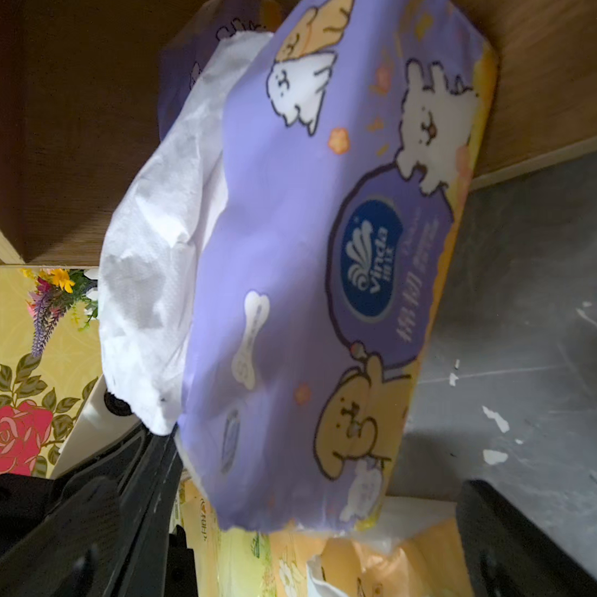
Does the hand's line of travel pass the white tissue sheet at (164, 219) at a distance of 3.5 centimetres or less? No.
What's the approach distance from the fingertips to the white tissue sheet at (164, 219)? 6.1 centimetres.
Along the tool's up/down axis, how far is the lavender tissue pack at (359, 104) from the gripper's pointing line? Up: 8.6 centimetres.
How far must I push the gripper forward so the fingertips line up with the lavender tissue pack at (359, 104)? 3.3 centimetres.
Estimate the left/right move needed to align the gripper with the lavender tissue pack at (359, 104). Right: 1.7 centimetres.
